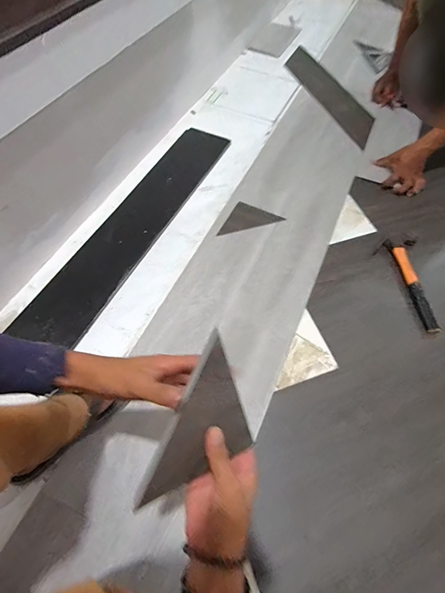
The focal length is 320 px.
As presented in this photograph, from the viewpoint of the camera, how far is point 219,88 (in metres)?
1.301

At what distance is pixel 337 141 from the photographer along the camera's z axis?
1135 mm

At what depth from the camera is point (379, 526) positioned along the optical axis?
0.557m

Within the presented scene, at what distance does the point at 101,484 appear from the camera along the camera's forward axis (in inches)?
22.36

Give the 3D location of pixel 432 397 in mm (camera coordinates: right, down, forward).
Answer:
(448, 216, 691)

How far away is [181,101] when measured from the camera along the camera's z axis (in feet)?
3.805

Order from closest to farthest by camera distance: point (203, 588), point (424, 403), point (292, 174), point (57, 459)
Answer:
point (203, 588), point (57, 459), point (424, 403), point (292, 174)

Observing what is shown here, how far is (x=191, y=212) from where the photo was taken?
3.030 ft

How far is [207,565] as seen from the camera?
0.313 metres

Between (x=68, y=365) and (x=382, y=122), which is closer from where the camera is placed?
(x=68, y=365)

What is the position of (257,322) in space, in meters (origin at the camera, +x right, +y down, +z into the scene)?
(0.081, 0.061, 0.751)

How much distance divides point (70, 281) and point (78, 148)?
1.040 ft

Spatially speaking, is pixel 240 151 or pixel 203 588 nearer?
pixel 203 588

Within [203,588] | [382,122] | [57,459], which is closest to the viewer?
[203,588]

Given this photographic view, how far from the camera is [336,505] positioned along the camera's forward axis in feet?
1.854

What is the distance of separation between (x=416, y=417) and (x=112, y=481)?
1.975ft

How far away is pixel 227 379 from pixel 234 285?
0.461 meters

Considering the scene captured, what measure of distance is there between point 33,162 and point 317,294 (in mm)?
694

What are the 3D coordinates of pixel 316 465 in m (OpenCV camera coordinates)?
(0.171, 0.309, 0.593)

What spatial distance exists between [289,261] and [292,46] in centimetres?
130.4

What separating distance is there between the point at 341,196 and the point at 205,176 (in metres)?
0.419

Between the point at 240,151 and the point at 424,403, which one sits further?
the point at 240,151

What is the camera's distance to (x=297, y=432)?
625 mm
